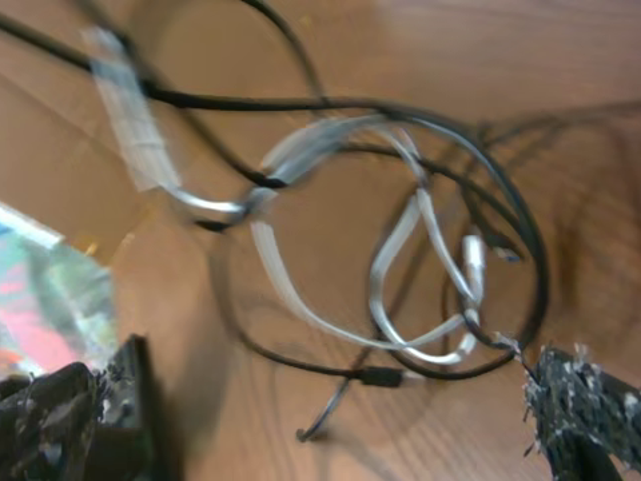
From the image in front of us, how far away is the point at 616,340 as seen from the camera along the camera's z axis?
252 mm

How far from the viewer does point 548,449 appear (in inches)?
3.54

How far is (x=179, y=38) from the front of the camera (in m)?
0.801

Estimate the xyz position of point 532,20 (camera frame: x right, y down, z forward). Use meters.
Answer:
(0.211, -0.220, 0.437)

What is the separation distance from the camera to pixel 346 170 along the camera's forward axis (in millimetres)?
511

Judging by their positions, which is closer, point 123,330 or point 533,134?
point 533,134

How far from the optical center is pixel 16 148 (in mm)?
765

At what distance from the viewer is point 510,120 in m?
0.389

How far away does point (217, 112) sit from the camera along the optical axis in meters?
0.888

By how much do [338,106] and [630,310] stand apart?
0.437 metres

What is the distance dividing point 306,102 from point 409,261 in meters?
0.389

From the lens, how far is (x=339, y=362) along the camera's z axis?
371mm

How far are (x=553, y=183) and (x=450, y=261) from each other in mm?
94

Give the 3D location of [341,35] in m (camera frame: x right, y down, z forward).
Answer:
(0.034, -0.345, 0.727)

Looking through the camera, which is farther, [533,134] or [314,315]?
[314,315]

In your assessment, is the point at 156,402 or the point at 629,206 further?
the point at 156,402

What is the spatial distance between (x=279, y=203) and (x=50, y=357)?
29.92 inches
